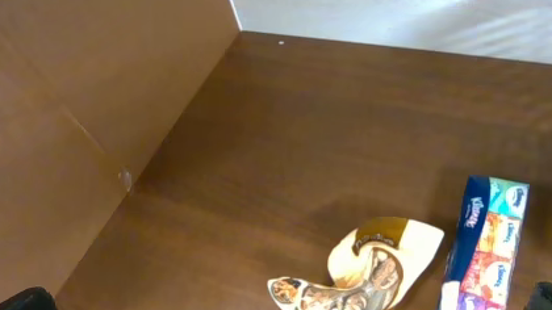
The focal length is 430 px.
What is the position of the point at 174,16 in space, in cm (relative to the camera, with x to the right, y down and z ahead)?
(-17.3, -23.8, 75.2)

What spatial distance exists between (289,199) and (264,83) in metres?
0.269

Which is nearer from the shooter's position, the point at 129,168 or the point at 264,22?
the point at 129,168

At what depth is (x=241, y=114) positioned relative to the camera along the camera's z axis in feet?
2.565

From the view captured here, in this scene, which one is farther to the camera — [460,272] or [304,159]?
[304,159]

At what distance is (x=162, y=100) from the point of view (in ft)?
2.505

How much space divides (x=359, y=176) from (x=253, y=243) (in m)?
0.187

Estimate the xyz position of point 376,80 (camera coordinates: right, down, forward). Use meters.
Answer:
(0.181, -0.133, 0.754)

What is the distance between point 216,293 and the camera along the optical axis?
584 millimetres

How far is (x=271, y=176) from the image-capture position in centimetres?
68.1

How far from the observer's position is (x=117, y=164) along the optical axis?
70.1 centimetres

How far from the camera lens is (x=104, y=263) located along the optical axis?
657mm

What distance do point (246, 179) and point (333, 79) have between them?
0.823 ft

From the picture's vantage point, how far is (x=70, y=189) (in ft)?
2.064

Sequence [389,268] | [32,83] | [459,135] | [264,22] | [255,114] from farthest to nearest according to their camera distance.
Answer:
[264,22], [255,114], [459,135], [32,83], [389,268]

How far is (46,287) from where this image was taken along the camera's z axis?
2.045ft

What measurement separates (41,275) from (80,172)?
14.9 centimetres

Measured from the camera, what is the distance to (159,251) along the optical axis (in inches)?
25.46

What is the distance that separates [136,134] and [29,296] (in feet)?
2.203

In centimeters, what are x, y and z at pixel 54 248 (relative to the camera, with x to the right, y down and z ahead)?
(-31.0, 13.3, 62.3)

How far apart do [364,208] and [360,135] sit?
5.30 inches

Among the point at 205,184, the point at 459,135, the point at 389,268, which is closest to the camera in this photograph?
the point at 389,268

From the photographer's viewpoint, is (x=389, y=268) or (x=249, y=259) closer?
(x=389, y=268)
